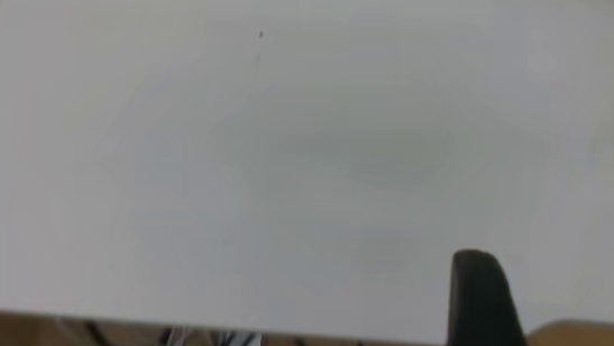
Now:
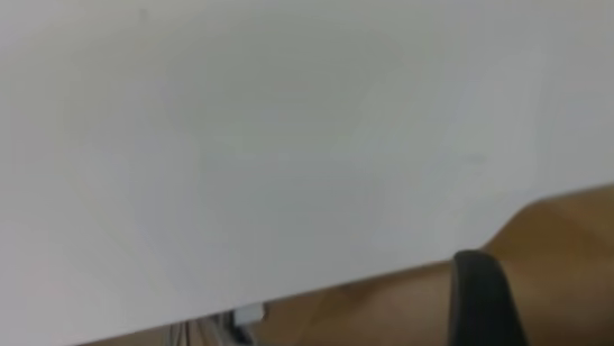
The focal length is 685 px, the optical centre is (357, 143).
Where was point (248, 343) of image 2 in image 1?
out of view
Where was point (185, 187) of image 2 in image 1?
[244, 209]
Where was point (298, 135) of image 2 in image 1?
[357, 193]
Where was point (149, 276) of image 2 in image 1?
[186, 279]
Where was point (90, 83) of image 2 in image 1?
[192, 98]
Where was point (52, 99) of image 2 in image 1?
[155, 102]
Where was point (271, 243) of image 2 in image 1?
[304, 282]
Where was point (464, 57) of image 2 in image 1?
[527, 169]
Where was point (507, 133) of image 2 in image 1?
[551, 248]
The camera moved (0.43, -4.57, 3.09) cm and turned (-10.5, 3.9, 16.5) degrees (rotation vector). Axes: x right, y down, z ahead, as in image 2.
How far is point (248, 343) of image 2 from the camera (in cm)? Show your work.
In image 1: out of view, so can't triangulate
Depth ≈ 139.8 cm
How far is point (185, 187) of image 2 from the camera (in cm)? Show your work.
In image 1: (244, 209)
Lens distortion: small
Corrected for the turn = (244, 209) rotated by (10.5, -3.9, -16.5) degrees = (202, 121)
Parallax in y = 121 − 187 = -66 px
Pixels from centre = 121 − 143 = -22 px
Depth = (focal length × move down − pixels from centre × move ahead) / parallax = (685 × (-4.57) − (-22) × 3.09) / (-66) = (-3130.45 − (-67.98)) / (-66) = -3062.47 / (-66) = 46.4 cm
